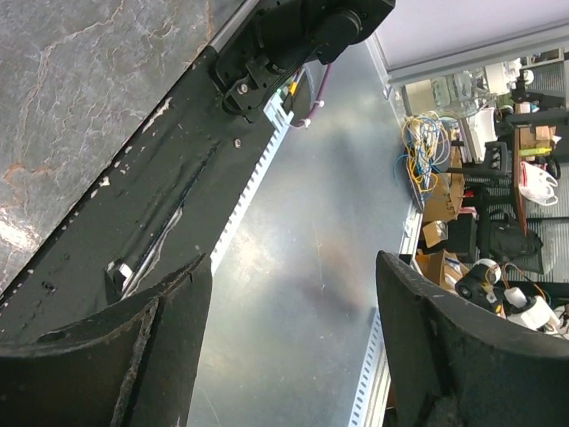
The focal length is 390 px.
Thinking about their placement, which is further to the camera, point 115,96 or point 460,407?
point 115,96

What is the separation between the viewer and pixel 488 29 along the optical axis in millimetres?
618

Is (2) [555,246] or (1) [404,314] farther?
(2) [555,246]

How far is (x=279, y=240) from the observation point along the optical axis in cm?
43.5

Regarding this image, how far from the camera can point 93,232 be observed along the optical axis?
10.59 inches

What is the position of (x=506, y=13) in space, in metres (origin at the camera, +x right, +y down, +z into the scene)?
(0.344, -0.310, 0.590)

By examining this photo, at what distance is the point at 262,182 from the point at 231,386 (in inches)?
7.94

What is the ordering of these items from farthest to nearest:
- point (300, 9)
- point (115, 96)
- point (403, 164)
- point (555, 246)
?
point (555, 246), point (403, 164), point (300, 9), point (115, 96)

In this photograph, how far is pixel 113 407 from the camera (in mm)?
71

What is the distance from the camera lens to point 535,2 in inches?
22.28

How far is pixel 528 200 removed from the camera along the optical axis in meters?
3.066

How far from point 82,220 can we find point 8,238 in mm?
44

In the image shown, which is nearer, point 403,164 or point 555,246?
point 403,164

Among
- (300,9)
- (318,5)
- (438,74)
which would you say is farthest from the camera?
(438,74)

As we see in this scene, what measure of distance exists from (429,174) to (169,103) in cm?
67.9

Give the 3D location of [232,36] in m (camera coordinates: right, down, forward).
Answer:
(-0.051, -0.175, 0.388)

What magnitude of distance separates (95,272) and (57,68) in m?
0.136

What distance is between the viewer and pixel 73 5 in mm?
267

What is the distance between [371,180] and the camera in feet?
2.122

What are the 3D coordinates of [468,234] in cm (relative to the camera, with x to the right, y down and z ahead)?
(150.3, 17.1, 313.7)

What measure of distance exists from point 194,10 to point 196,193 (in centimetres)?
16.7

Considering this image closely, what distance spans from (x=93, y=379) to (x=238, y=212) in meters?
0.321

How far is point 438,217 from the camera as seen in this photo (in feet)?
9.274
